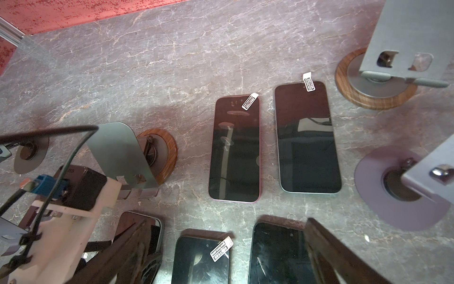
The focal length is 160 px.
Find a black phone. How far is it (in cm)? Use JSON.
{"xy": [196, 268], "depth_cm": 19.4}
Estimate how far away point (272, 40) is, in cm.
28.6
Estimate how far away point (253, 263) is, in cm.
18.7
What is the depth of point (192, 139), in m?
0.26
